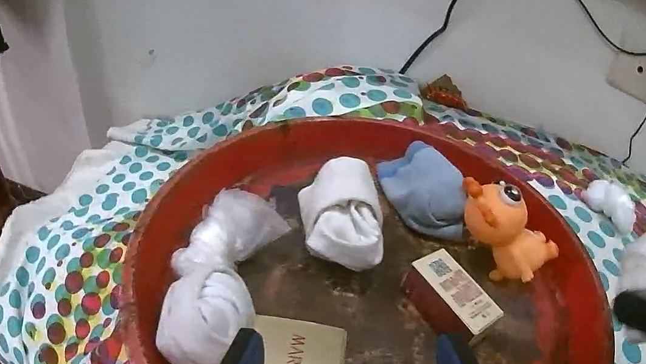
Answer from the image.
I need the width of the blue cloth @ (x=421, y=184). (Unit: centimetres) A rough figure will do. 6
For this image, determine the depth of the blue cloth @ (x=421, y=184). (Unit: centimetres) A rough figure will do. 29
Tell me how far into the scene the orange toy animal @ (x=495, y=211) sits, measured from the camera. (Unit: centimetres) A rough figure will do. 23
